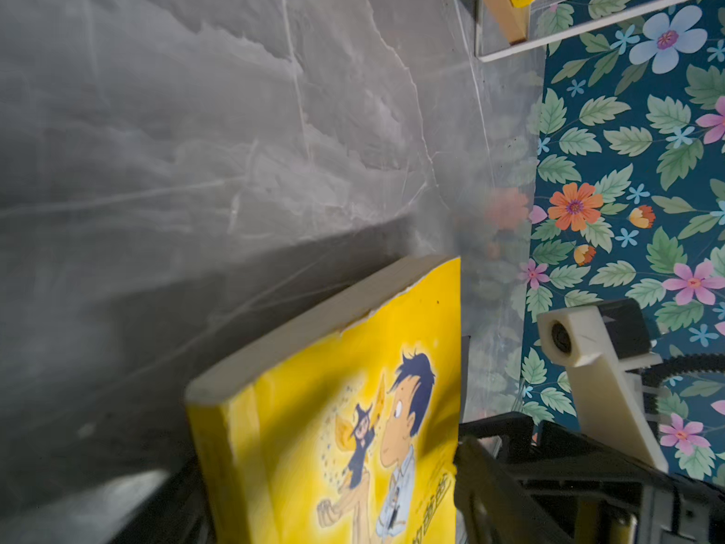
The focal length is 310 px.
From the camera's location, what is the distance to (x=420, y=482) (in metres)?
0.159

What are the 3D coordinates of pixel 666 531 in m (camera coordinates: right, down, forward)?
(0.130, 0.104, 0.140)

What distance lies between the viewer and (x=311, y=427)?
90mm

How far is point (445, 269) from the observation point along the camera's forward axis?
6.47 inches

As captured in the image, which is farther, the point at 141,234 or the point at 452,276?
the point at 452,276

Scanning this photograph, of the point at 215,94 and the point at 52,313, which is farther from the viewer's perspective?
the point at 215,94

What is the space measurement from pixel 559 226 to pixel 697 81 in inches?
10.66

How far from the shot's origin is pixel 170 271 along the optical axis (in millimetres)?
79

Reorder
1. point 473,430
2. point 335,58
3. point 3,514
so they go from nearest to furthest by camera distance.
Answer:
point 3,514, point 335,58, point 473,430

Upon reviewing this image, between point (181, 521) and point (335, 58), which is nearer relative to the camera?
point (181, 521)

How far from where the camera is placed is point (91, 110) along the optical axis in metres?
0.063

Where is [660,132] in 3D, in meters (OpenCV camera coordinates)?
(0.507, -0.222, 0.566)

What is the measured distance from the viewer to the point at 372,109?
0.487 ft

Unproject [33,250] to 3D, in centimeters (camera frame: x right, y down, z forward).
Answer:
(-6.4, -0.4, 5.7)

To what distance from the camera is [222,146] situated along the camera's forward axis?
0.088m

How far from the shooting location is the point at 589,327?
18.5cm

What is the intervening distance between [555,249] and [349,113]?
67.4cm

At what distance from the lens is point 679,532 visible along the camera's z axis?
139 millimetres

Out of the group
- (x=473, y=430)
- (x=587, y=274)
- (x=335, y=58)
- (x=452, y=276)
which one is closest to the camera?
(x=335, y=58)

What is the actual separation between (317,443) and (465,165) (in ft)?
0.790

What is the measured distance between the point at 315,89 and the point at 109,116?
2.77 inches

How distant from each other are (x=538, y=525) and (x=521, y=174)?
1.667 ft

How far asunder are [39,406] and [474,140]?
11.98 inches
